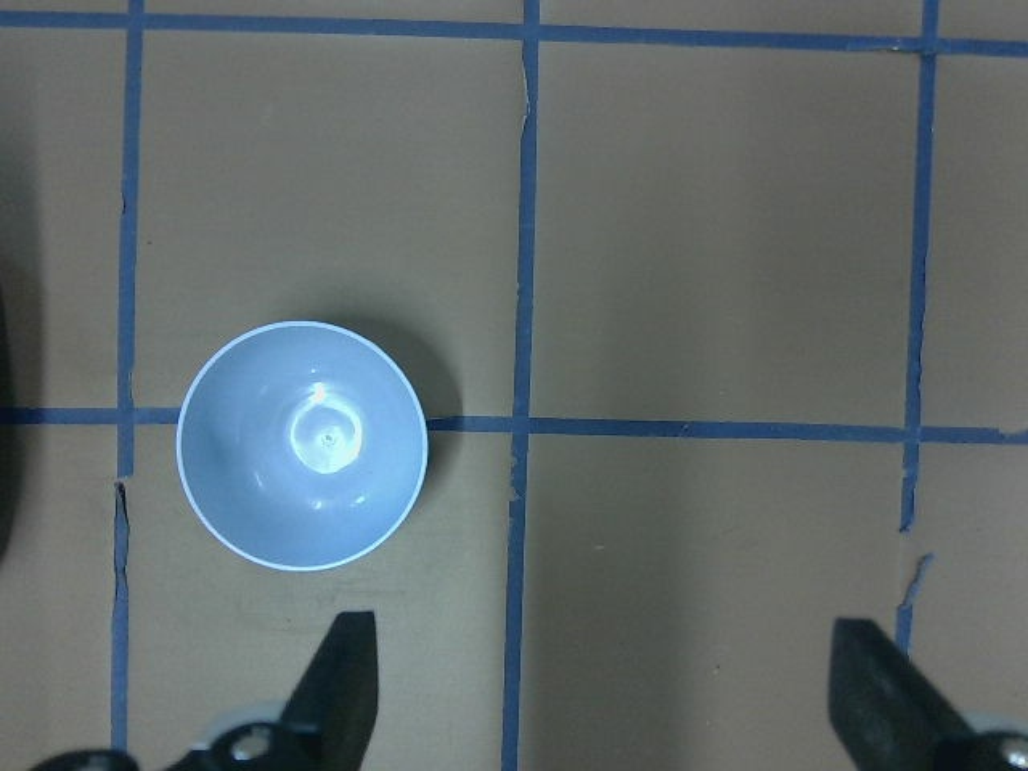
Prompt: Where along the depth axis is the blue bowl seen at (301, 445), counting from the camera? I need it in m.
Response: 0.453m

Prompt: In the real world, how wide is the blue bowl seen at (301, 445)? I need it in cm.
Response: 13.4cm

